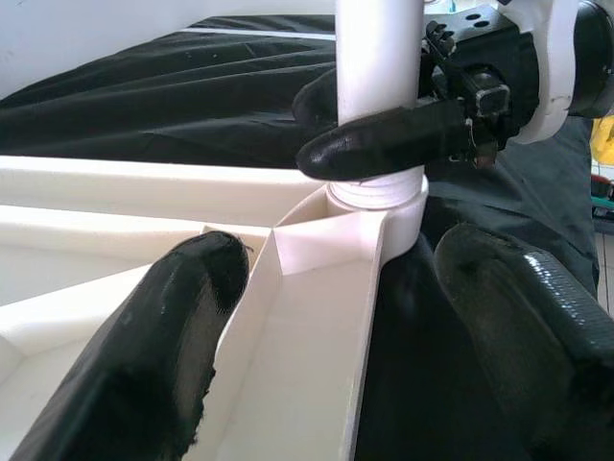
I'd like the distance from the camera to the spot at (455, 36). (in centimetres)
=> 15.4 centimeters
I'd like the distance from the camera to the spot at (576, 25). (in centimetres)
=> 15.0 centimeters
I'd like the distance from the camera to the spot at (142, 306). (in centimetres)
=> 6.4 centimeters
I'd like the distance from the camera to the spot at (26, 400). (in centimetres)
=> 17.5 centimeters
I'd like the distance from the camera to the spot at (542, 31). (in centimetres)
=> 14.4 centimeters
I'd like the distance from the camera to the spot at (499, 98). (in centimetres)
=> 14.4 centimeters
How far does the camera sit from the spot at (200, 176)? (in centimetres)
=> 24.9 centimeters
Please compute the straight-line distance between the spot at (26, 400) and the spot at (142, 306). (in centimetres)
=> 16.4 centimeters
